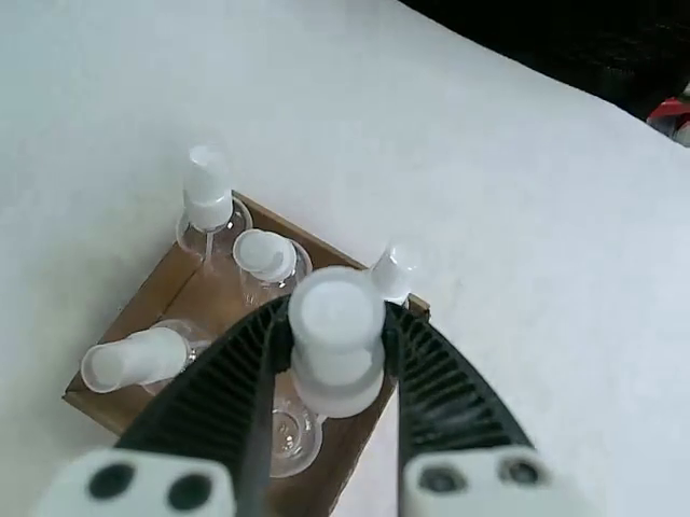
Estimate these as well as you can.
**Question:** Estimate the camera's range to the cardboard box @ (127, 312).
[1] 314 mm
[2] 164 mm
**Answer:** 1

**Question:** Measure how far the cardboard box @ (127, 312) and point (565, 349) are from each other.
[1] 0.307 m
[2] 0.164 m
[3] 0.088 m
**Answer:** 1

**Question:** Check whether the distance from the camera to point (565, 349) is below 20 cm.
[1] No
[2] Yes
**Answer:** 1

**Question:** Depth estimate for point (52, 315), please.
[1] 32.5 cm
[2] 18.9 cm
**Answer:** 1

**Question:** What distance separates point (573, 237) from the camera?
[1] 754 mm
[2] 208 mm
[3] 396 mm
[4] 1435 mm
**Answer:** 3

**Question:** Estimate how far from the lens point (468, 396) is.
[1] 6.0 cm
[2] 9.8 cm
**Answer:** 2

